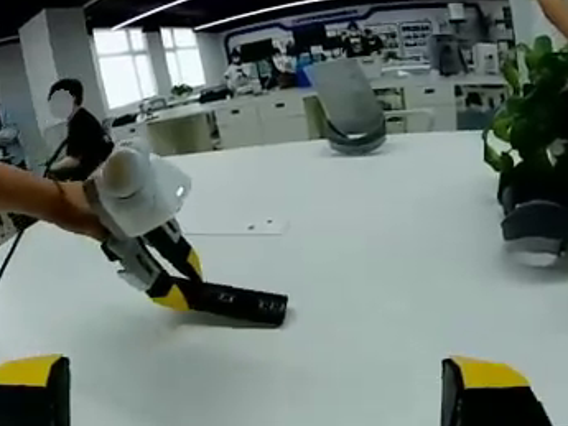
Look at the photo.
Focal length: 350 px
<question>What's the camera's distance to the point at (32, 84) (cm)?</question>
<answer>The depth is 333.5 cm.</answer>
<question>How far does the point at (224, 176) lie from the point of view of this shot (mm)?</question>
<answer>Maybe 876 mm.</answer>
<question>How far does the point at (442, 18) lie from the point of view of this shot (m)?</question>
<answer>The depth is 4.324 m.</answer>
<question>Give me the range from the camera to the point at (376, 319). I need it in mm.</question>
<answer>The point at (376, 319) sits about 335 mm away.</answer>
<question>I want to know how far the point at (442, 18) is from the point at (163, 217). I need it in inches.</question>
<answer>About 221.7 in, straight-line.</answer>
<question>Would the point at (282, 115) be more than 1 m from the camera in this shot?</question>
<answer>Yes</answer>
